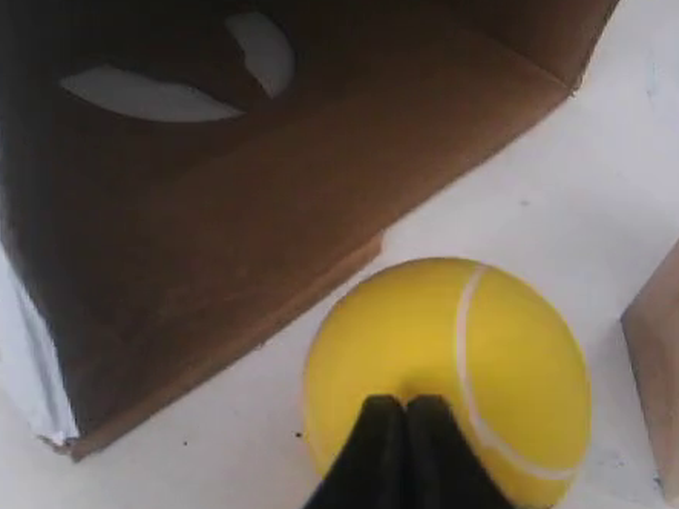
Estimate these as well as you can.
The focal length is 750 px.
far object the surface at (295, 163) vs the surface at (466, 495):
the surface at (295, 163)
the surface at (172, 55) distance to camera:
27.1 cm
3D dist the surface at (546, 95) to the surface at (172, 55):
14.6 cm
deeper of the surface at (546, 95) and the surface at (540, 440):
the surface at (546, 95)
